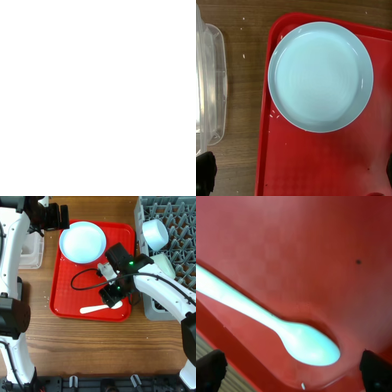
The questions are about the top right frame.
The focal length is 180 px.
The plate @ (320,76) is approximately 0.190 meters in width.
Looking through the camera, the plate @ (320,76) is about 0.316 meters away.
